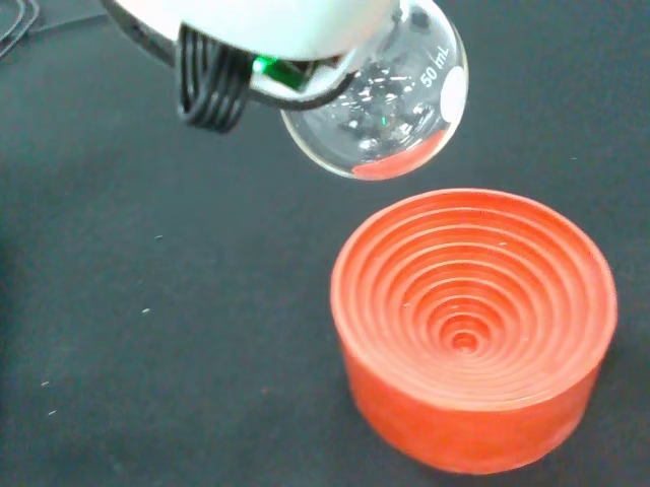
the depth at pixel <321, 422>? 24.5 cm
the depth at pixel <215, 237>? 31.6 cm
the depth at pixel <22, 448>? 25.0 cm
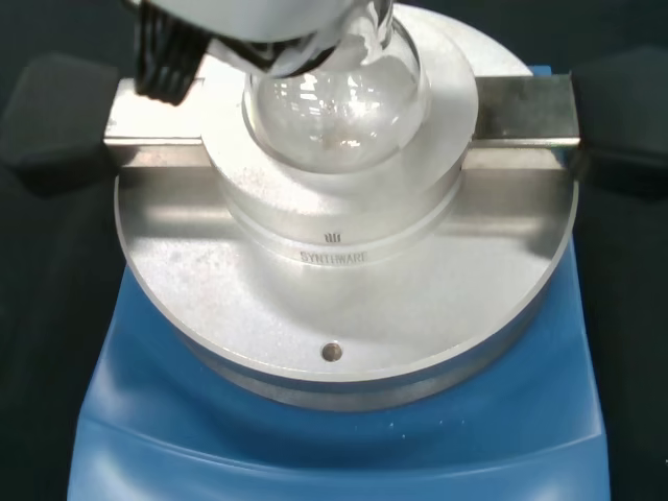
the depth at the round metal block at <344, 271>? 19.1 cm
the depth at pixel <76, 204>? 30.1 cm
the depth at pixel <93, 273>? 28.4 cm
